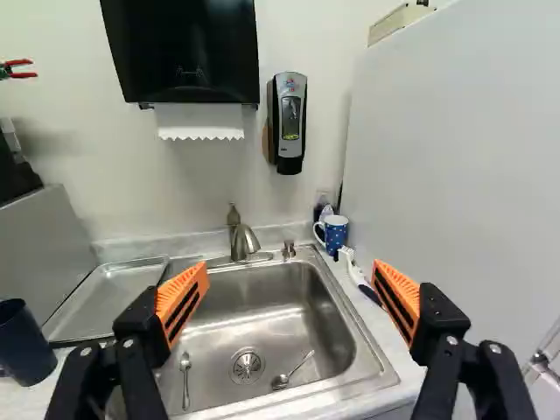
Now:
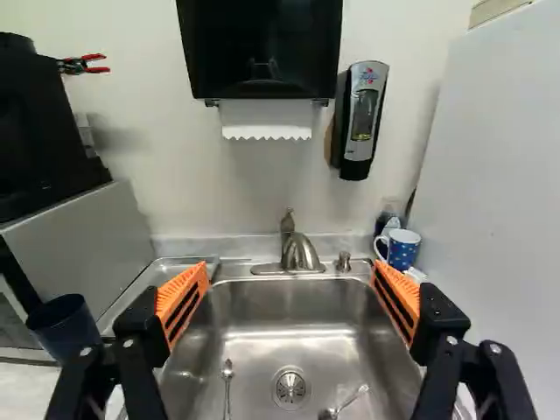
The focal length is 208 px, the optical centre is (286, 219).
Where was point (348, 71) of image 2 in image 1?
[273, 80]
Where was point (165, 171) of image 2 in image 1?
[102, 173]
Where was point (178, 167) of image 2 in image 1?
[117, 169]
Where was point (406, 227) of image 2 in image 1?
[338, 213]
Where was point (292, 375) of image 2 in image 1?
[248, 355]
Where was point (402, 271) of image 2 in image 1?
[336, 250]
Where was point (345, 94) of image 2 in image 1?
[273, 101]
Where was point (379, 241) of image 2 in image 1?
[317, 226]
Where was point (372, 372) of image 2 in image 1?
[318, 340]
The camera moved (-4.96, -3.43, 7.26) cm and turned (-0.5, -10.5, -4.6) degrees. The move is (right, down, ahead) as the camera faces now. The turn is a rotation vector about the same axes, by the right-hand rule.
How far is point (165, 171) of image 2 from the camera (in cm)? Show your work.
Same point in image 1: (102, 173)
Lens distortion: small
Corrected for the turn = (102, 173) rotated by (0.5, 10.5, 4.6) degrees = (164, 166)
Disparity in y = 166 − 171 = -5 px, too small to triangulate
Depth ≈ 65.4 cm
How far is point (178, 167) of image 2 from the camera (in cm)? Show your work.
Same point in image 1: (117, 169)
Lens distortion: small
Corrected for the turn = (117, 169) rotated by (0.5, 10.5, 4.6) degrees = (176, 162)
Disparity in y = 162 − 167 = -5 px, too small to triangulate
Depth ≈ 65.1 cm
